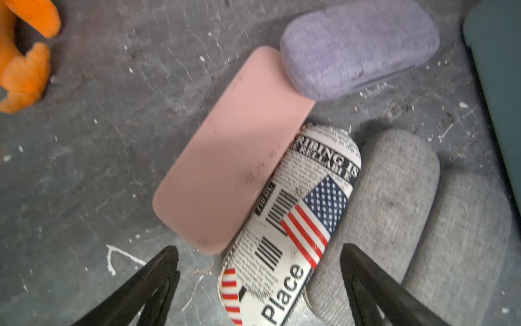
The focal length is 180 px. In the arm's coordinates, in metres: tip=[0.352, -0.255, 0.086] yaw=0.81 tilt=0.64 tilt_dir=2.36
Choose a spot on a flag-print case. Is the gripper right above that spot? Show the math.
Flag-print case: at (275, 253)
Going straight down, the gripper lands at: (259, 238)
Offset right in the picture ≈ 0.012 m
Offset up in the picture ≈ -0.008 m
Picture right, in the arm's axes = (cos(yaw), sin(yaw)) = (cos(0.81), sin(0.81)) = (0.689, 0.724)
Picture up, in the arm's axes = (-sin(yaw), cos(yaw)) = (-0.724, 0.689)
Move = offset right * picture right + offset up * picture up = 0.012 * (0.689, 0.724) + (-0.008) * (-0.724, 0.689) = (0.014, 0.003) m
Target = tip + move = (0.352, -0.255) + (0.014, 0.003) = (0.366, -0.252) m
Distance to move = sqrt(0.014^2 + 0.003^2) = 0.014 m
Lined up (within 0.02 m)? 0.014 < 0.02, so yes
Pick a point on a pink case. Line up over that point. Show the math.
Pink case: at (209, 190)
Going straight down, the gripper lands at: (259, 238)
Offset right in the picture ≈ -0.039 m
Offset up in the picture ≈ 0.033 m
Picture right, in the arm's axes = (cos(yaw), sin(yaw)) = (cos(0.81), sin(0.81)) = (0.689, 0.724)
Picture up, in the arm's axes = (-sin(yaw), cos(yaw)) = (-0.724, 0.689)
Move = offset right * picture right + offset up * picture up = -0.039 * (0.689, 0.724) + 0.033 * (-0.724, 0.689) = (-0.051, -0.005) m
Target = tip + move = (0.352, -0.255) + (-0.051, -0.005) = (0.301, -0.260) m
Distance to move = sqrt((-0.051)^2 + (-0.005)^2) = 0.051 m
Lined up to begin with (within 0.02 m)? 0.051 >= 0.02, so no
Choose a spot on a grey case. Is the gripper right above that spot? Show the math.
Grey case: at (350, 44)
Going straight down, the gripper lands at: (259, 238)
Offset right in the picture ≈ 0.065 m
Offset up in the picture ≈ 0.131 m
Picture right, in the arm's axes = (cos(yaw), sin(yaw)) = (cos(0.81), sin(0.81)) = (0.689, 0.724)
Picture up, in the arm's axes = (-sin(yaw), cos(yaw)) = (-0.724, 0.689)
Move = offset right * picture right + offset up * picture up = 0.065 * (0.689, 0.724) + 0.131 * (-0.724, 0.689) = (-0.050, 0.137) m
Target = tip + move = (0.352, -0.255) + (-0.050, 0.137) = (0.302, -0.118) m
Distance to move = sqrt((-0.050)^2 + 0.137^2) = 0.146 m
Lined up (within 0.02 m)? 0.146 >= 0.02, so no
